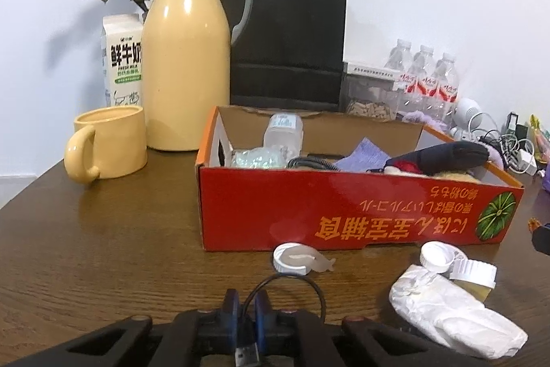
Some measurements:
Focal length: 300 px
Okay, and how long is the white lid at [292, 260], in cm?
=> about 4.6 cm
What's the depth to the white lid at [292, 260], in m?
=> about 0.214 m
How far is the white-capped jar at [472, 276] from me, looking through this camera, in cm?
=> about 16.8 cm
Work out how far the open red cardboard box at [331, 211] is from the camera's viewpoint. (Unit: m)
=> about 0.215 m
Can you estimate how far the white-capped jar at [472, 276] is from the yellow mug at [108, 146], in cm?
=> about 38.5 cm
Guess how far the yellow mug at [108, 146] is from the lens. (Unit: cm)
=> about 32.7 cm
